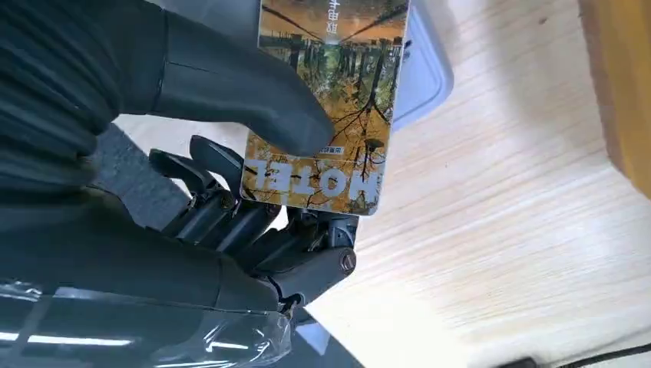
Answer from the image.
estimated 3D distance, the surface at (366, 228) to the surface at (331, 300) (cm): 9.0
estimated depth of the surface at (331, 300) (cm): 29.2
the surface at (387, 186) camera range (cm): 21.8
